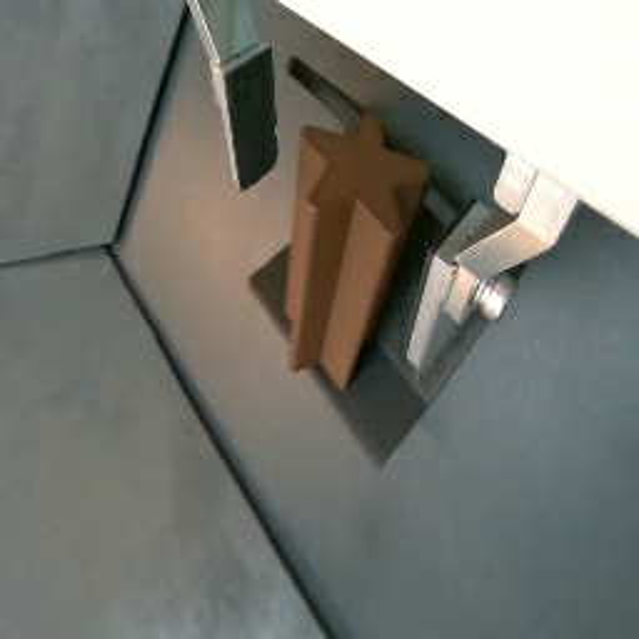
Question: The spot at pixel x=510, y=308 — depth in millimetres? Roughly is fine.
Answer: around 205 mm

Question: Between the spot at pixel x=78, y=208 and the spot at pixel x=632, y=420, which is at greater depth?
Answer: the spot at pixel x=78, y=208

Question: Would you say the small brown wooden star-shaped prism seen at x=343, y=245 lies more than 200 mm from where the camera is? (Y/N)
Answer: N

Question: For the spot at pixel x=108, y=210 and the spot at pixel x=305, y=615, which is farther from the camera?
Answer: the spot at pixel x=108, y=210

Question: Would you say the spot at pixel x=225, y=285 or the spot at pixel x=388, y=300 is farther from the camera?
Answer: the spot at pixel x=225, y=285

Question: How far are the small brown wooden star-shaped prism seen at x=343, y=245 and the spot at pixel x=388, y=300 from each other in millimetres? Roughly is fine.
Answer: around 80 mm

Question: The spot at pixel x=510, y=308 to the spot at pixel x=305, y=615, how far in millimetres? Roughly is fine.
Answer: around 211 mm

